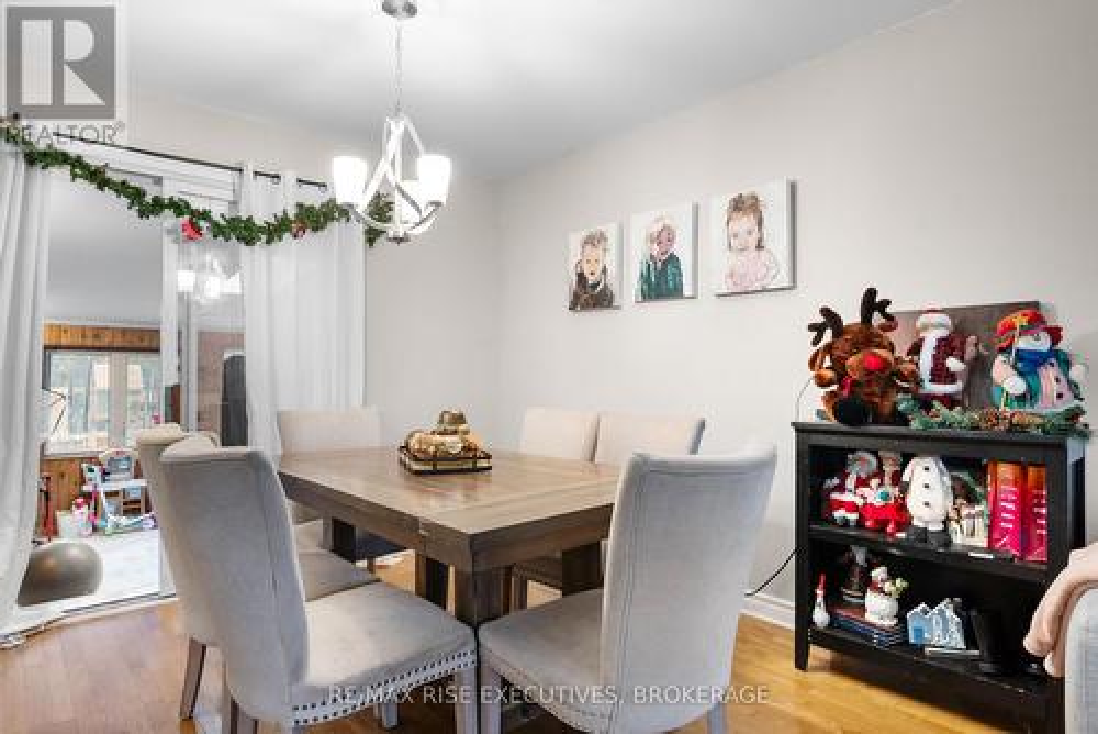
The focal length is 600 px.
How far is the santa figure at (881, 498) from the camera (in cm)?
207.3
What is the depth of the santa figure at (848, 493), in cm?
215.8
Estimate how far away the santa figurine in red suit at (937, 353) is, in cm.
205.7
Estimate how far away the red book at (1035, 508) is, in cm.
175.1
